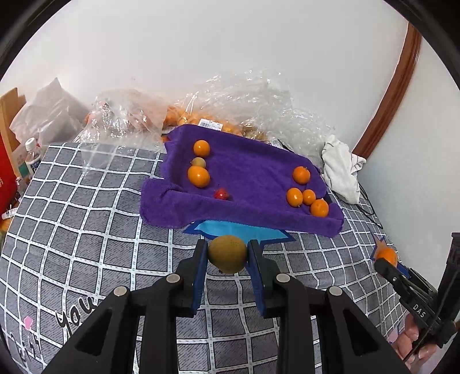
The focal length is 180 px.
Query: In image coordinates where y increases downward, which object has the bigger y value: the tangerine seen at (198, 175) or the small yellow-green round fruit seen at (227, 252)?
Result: the small yellow-green round fruit
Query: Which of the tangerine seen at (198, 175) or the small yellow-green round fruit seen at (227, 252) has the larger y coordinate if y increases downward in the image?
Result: the small yellow-green round fruit
